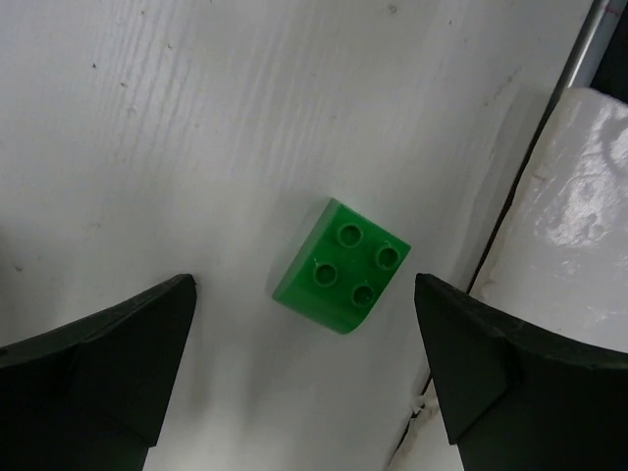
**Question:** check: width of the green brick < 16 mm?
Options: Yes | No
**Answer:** No

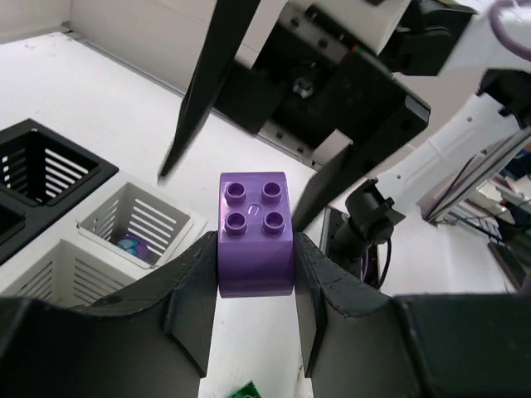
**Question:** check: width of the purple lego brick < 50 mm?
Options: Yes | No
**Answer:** Yes

